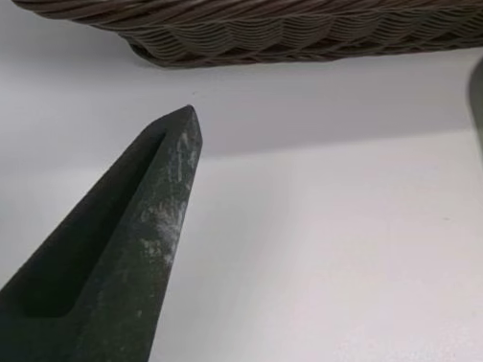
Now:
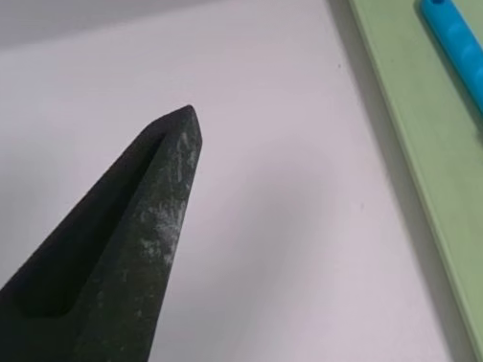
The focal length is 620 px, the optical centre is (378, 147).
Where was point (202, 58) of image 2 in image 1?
[371, 188]
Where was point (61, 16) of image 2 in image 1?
[257, 135]
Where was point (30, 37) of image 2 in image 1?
[229, 150]
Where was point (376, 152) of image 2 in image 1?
out of view
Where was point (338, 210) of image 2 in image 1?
[479, 345]
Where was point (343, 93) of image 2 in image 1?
out of view
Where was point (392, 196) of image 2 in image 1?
out of view
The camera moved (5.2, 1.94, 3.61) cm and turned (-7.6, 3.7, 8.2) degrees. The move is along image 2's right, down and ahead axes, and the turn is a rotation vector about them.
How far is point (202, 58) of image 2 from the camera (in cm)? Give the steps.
In image 1: (371, 188)
Lens distortion: small
Corrected for the turn = (371, 188) rotated by (7.6, -3.7, -8.2) degrees = (331, 109)
Disparity in x = 331 - 202 = 129 px
Pixels from centre = 331 - 378 = -47 px
Depth = (focal length × move right - pixels from centre × move ahead) / disparity = (620 × 5.2 - (-47) × 3.61) / 129 = (3224 - (-169.67)) / 129 = 3393.67 / 129 = 26.3 cm
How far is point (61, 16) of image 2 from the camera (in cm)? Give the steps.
In image 1: (257, 135)
Lens distortion: small
Corrected for the turn = (257, 135) rotated by (7.6, -3.7, -8.2) degrees = (207, 72)
Disparity in x = 207 - 61 = 146 px
Pixels from centre = 207 - 378 = -171 px
Depth = (focal length × move right - pixels from centre × move ahead) / disparity = (620 × 5.2 - (-171) × 3.61) / 146 = (3224 - (-617.31)) / 146 = 3841.31 / 146 = 26.3 cm
